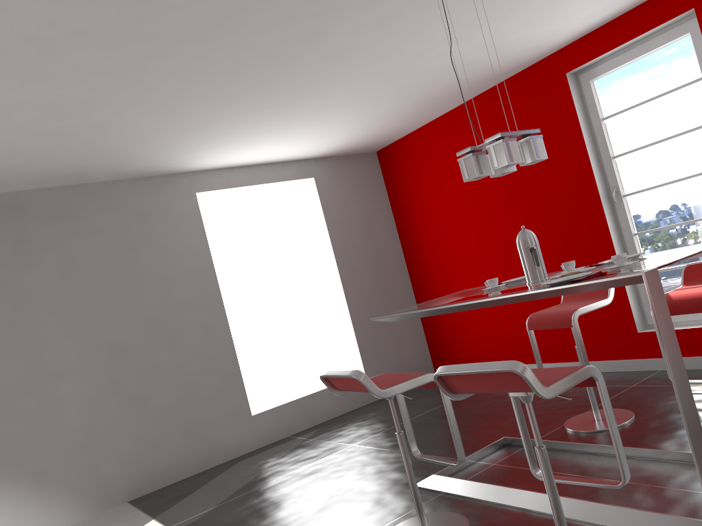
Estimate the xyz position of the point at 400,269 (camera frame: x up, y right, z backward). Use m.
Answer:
(-0.07, 0.55, -6.74)

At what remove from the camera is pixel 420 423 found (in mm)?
4883

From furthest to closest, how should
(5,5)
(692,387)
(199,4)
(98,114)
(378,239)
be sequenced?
(378,239), (692,387), (98,114), (199,4), (5,5)

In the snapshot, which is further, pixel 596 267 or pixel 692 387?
pixel 692 387

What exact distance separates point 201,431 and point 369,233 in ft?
8.82

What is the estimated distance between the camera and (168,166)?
5.20 meters

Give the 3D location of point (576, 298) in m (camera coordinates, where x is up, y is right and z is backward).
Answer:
(-0.23, 1.47, -3.96)

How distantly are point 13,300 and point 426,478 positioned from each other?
335cm

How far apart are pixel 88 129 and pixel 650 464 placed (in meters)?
3.74

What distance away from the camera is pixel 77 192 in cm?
502

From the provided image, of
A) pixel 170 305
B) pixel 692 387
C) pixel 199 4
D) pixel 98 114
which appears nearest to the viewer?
pixel 199 4

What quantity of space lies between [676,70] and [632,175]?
792 millimetres

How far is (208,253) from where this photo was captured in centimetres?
555

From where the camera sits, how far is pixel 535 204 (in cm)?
525

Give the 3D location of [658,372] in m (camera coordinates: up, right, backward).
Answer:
(-0.82, 2.30, -4.55)

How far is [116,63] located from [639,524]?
316 centimetres

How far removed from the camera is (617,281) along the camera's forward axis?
7.37 feet

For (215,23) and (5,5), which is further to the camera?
(215,23)

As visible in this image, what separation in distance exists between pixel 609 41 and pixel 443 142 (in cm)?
187

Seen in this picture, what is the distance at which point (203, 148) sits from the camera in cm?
495

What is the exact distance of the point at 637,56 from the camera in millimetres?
4422

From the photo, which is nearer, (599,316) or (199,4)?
(199,4)

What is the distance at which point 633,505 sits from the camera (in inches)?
102
